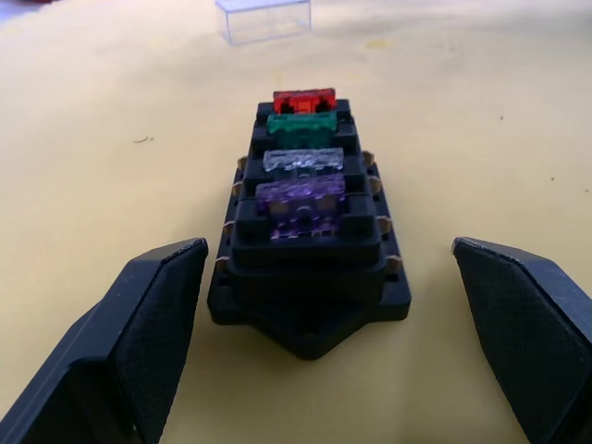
**Question:** Would you mind estimating how wide the pinkish-purple fuse at column 302, row 205 is (m)? Leave out the unit.
**Answer:** 0.020

**Question:** Estimate the camera's range to the green fuse at column 297, row 131. Answer in m. Leave out the unit.
**Answer:** 0.114

**Question:** Camera-wise, the red fuse at column 309, row 101 or the pinkish-purple fuse at column 302, row 205, which is closer?
**Answer:** pinkish-purple fuse

